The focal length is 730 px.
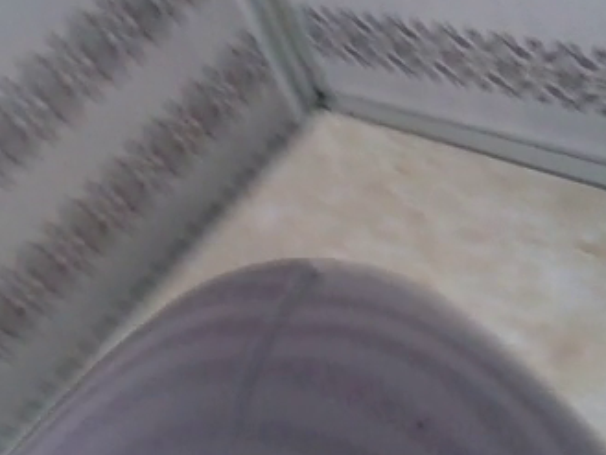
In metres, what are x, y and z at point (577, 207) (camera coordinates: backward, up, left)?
(-0.616, 0.016, -0.231)

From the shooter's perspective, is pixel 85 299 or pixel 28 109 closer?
pixel 28 109

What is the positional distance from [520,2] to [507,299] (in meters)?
0.24

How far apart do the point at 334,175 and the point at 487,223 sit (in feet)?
0.59

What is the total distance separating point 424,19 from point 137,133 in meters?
0.30

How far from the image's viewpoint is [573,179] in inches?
25.25

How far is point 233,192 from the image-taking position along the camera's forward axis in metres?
0.85

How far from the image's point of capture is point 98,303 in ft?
2.55

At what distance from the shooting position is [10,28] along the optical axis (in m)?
0.62

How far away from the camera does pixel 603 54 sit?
57.6cm

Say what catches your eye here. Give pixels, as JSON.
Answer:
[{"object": "lilac mug", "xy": [310, 439]}]

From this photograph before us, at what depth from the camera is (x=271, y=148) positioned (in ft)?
2.90

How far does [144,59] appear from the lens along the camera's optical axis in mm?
727

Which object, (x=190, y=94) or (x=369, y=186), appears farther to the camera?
(x=190, y=94)

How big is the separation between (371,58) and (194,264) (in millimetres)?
285

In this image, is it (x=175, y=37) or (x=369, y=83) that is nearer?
(x=175, y=37)

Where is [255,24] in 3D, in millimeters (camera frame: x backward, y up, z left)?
(-806, 219, 53)

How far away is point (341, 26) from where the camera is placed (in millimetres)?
772
